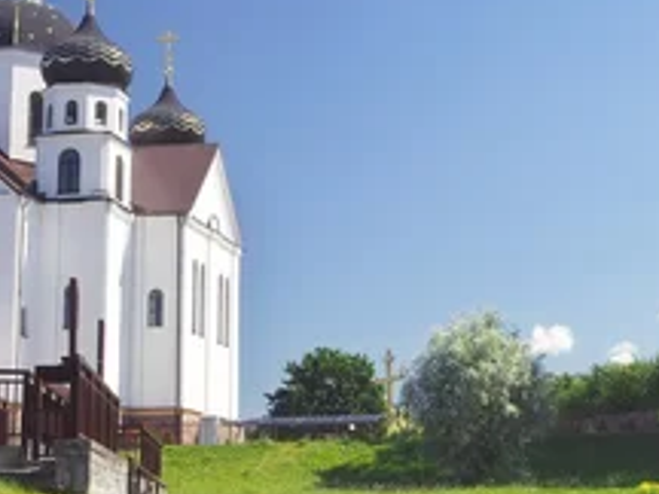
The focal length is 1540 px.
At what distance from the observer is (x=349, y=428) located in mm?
60794

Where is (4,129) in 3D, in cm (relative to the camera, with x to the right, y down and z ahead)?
(-1303, -470, 6202)

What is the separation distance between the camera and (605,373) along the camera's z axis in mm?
72427

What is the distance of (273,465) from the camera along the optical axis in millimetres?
50547

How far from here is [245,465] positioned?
50497 millimetres

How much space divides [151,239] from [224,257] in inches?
222

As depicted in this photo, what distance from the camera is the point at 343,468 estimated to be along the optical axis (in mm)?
50607

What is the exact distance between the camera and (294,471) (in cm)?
4982

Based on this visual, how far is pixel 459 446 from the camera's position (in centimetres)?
4994

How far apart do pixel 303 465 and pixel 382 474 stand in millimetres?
2714

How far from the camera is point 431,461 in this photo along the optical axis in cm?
5175

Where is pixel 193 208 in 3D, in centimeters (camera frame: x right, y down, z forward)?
(-528, -147, 5995)

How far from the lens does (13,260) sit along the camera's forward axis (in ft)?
180

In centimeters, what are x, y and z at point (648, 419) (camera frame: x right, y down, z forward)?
(1344, 727, 6459)
